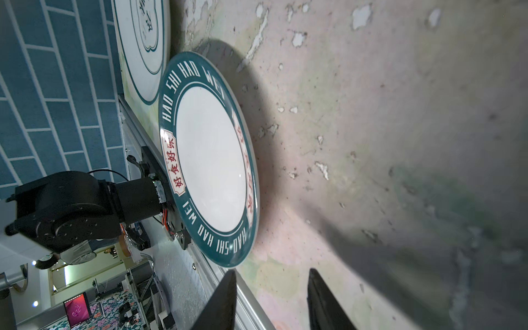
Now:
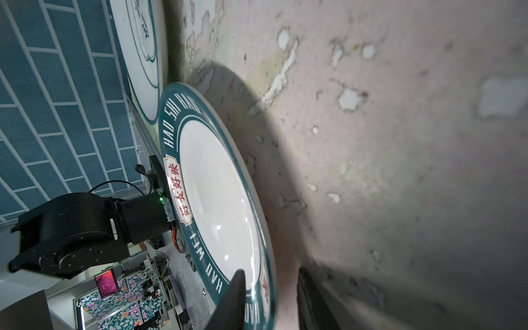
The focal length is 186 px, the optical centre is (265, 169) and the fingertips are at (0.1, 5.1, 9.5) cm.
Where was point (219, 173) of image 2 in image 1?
[213, 130]
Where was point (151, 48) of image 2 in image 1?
[154, 39]
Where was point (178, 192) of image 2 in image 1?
[172, 165]
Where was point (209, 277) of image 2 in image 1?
[200, 236]
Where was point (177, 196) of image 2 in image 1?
[172, 169]
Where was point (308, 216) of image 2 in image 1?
[279, 133]
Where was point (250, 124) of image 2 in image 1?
[238, 78]
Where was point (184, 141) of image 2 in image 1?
[182, 112]
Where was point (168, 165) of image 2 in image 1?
[165, 140]
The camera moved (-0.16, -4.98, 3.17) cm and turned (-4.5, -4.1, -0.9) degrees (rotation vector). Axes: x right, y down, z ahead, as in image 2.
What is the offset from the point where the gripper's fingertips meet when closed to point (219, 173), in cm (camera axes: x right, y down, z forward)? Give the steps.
Match in image 1: (213, 130)
Lens distortion: small
With the camera's turn undone = (213, 130) rotated by (4.5, 4.1, 0.9) degrees = (227, 115)
Shift in y = 115 - 173 = -58 px
Pixels from centre = 115 - 169 = -54 px
Depth = (focal length * move down - pixels from centre * move ahead) / shift = (186 * (-4.98) - (-54) * 3.17) / (-58) = (-926.28 - (-171.18)) / (-58) = -755.1 / (-58) = 13.0 cm
Right of the camera = (x - centre x) * depth / focal length = (219 - 265) * 13.0 / 186 = -3.2 cm
Down from the camera = (y - centre y) * depth / focal length = (173 - 169) * 13.0 / 186 = 0.3 cm
Offset = (right, down, depth) - fingertips = (-3.2, 0.3, 13.0) - (0.1, 5.1, 9.5) = (-3.3, -4.8, 3.5) cm
Would the fingertips close on that exact spot? no
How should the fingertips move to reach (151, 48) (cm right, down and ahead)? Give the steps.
Match in image 1: (154, 39)
Lens distortion: small, but non-square pixels can throw off triangulation
Estimated depth ≈ 17.4 cm
Right of the camera ≈ -10.7 cm
Down from the camera ≈ -10.6 cm
Offset = (right, down, depth) - fingertips = (-10.7, -10.6, 17.4) - (0.1, 5.1, 9.5) = (-10.8, -15.7, 7.9) cm
Would the fingertips close on that exact spot? no
